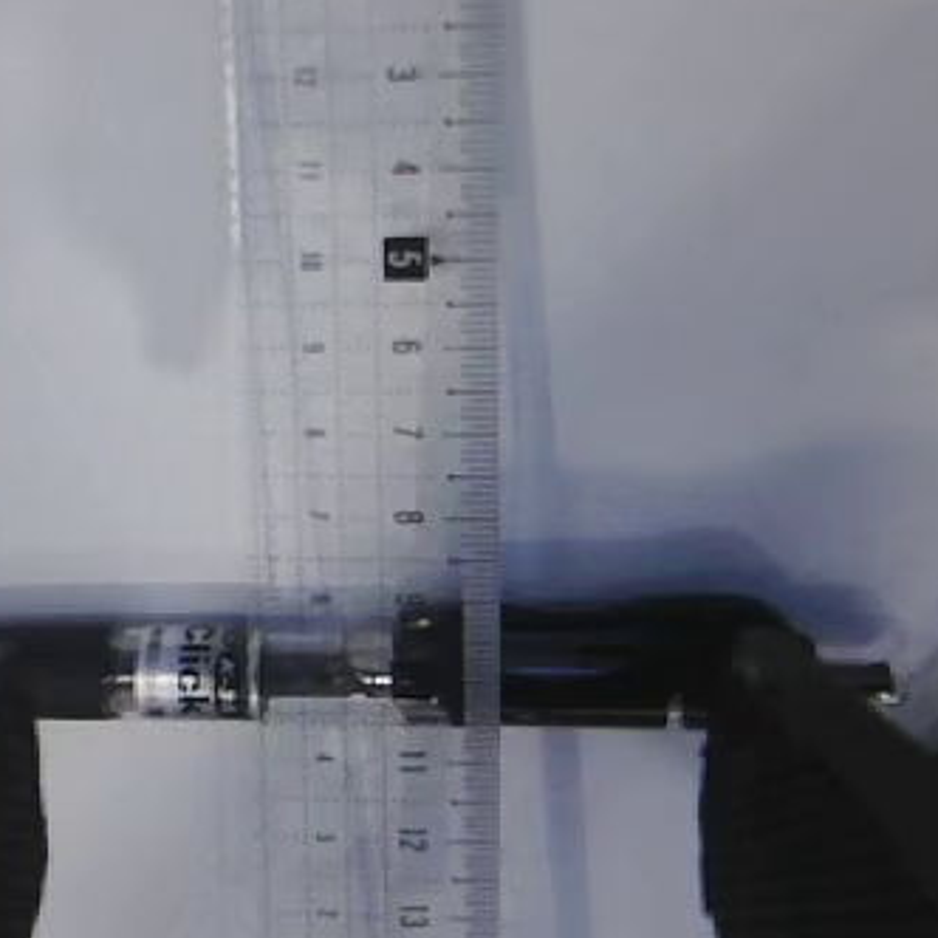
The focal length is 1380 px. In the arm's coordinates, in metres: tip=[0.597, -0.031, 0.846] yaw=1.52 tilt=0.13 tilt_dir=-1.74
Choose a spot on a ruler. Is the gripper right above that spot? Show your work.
Ruler: at (363, 326)
Going straight down, the gripper lands at: (403, 455)
Error right in the image ≈ -0.005 m
Error up in the image ≈ 0.015 m
Image right, in the arm's axes = (cos(yaw), sin(yaw)) = (cos(1.52), sin(1.52)) = (0.051, 0.999)
Image up, in the arm's axes = (-sin(yaw), cos(yaw)) = (-0.999, 0.051)
Move = error right × image right + error up × image up = -0.005 × (0.051, 0.999) + 0.015 × (-0.999, 0.051) = (-0.015, -0.004) m
Target = tip + move = (0.597, -0.031) + (-0.015, -0.004) = (0.582, -0.035) m
Length of the move = √((-0.015)² + (-0.004)²) = 0.016 m
Lined up (within 0.02 m)? 0.016 < 0.02, so yes
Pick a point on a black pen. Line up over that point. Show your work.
Black pen: at (289, 665)
Going straight down, the gripper lands at: (403, 455)
Error right in the image ≈ -0.013 m
Error up in the image ≈ -0.028 m
Image right, in the arm's axes = (cos(yaw), sin(yaw)) = (cos(1.52), sin(1.52)) = (0.051, 0.999)
Image up, in the arm's axes = (-sin(yaw), cos(yaw)) = (-0.999, 0.051)
Move = error right × image right + error up × image up = -0.013 × (0.051, 0.999) + (-0.028) × (-0.999, 0.051) = (0.027, -0.014) m
Target = tip + move = (0.597, -0.031) + (0.027, -0.014) = (0.624, -0.045) m
Length of the move = √(0.027² + (-0.014)²) = 0.030 m
Already lined up (within 0.02 m)? 0.030 ≥ 0.02, so no
